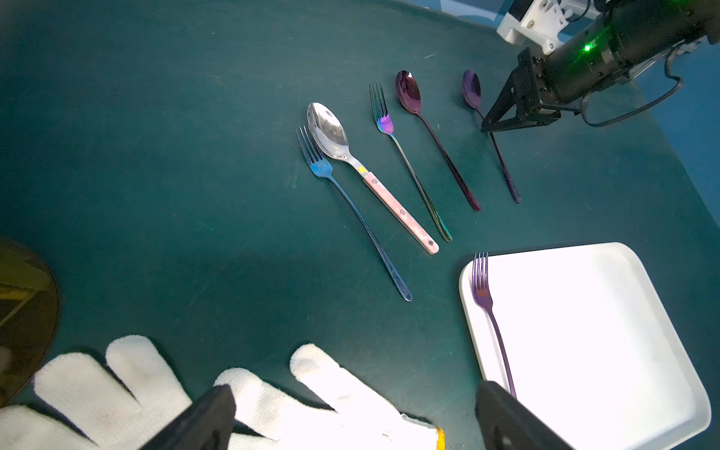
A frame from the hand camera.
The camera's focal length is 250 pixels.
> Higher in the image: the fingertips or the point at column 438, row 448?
The fingertips
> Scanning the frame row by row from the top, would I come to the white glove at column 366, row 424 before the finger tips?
No
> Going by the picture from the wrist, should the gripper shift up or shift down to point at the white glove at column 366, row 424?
Down
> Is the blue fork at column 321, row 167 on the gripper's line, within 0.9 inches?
No
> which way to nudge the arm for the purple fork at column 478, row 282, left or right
Right
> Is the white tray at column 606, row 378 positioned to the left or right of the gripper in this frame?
Right
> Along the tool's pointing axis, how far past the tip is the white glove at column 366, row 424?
About 2.3 inches
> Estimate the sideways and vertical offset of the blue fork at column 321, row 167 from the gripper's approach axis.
1.5 inches left, 1.1 inches up
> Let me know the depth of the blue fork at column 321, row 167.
About 11.0 inches
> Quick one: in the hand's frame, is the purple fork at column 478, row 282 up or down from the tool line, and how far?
3.1 inches down
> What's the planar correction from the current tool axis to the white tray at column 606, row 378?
11.4 inches right, 7.0 inches down
